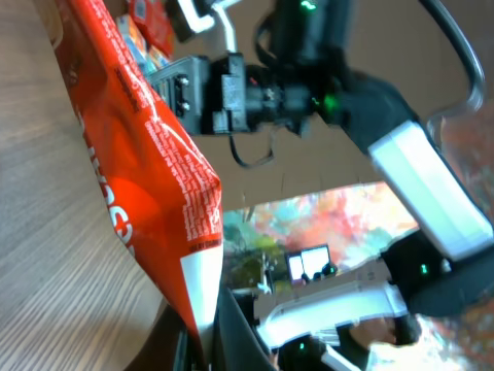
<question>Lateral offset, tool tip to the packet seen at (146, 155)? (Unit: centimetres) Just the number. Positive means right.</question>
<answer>-1.3</answer>
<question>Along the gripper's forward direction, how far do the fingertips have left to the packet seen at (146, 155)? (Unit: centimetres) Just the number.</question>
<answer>0.7</answer>
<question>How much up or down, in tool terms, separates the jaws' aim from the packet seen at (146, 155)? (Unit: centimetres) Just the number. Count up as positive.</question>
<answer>4.3</answer>
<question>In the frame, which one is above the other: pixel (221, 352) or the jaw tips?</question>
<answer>the jaw tips</answer>
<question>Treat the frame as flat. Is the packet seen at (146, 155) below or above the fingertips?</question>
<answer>above</answer>
